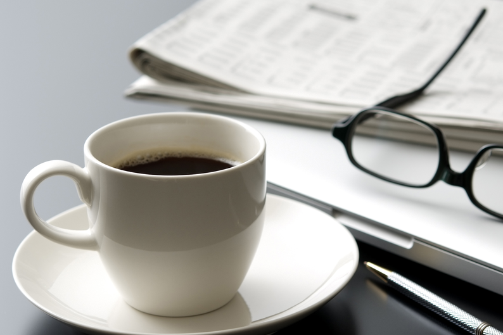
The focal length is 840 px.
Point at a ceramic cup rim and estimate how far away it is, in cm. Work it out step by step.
Pixel: (163, 118)
Opposite edges: (83, 144), (265, 141)
Span in the image = sqrt((265 - 83)^2 + (144 - 141)^2) = 182 px
True span ≈ 8.1 cm
Distance = focal length * true span / span in the image = 840 * 8.1 / 182 = 37.4 cm
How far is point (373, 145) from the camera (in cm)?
49.9
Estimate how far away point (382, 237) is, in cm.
40.9
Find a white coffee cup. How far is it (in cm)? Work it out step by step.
Pixel: (167, 211)
Opposite edges: (25, 181), (260, 230)
Span in the image = sqrt((260 - 25)^2 + (230 - 181)^2) = 240 px
True span ≈ 9.9 cm
Distance = focal length * true span / span in the image = 840 * 9.9 / 240 = 34.6 cm
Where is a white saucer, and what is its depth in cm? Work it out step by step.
Pixel: (256, 308)
Opposite edges: (23, 290), (357, 263)
Span in the image = sqrt((357 - 23)^2 + (290 - 263)^2) = 335 px
True span ≈ 14.8 cm
Distance = focal length * true span / span in the image = 840 * 14.8 / 335 = 37.1 cm
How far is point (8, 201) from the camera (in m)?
0.447
